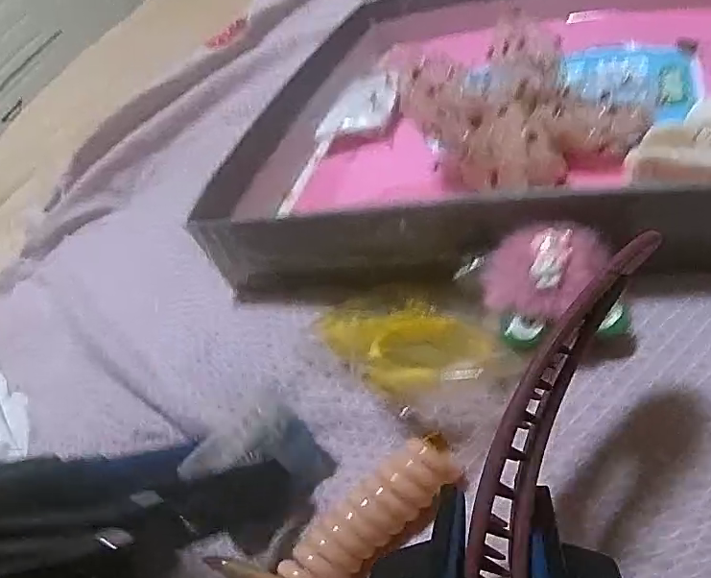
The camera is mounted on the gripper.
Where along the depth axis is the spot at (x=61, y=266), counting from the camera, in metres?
Around 0.387 metres.
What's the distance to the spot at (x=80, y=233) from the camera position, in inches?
Around 16.2 inches.
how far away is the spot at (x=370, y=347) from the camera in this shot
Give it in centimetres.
Around 18.5 centimetres.
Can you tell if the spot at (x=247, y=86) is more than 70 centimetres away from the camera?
No.
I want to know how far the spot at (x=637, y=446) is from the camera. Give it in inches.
Around 5.4 inches.
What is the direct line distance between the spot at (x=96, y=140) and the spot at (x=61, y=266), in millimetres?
Around 125 millimetres.
